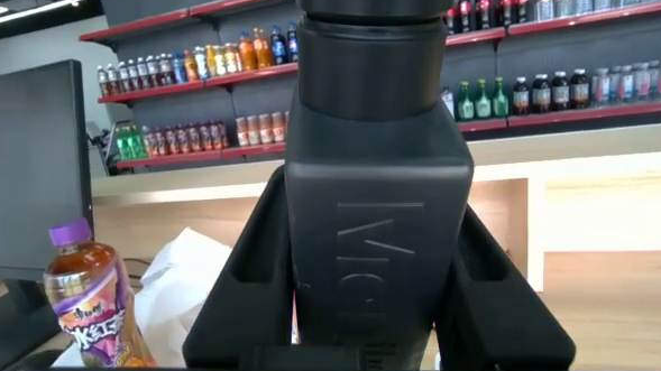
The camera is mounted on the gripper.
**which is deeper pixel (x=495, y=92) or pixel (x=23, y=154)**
pixel (x=495, y=92)

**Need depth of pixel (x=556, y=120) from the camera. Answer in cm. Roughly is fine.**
158

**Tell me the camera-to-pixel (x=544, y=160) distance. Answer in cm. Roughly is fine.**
41

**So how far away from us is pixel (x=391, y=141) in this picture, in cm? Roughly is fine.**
7

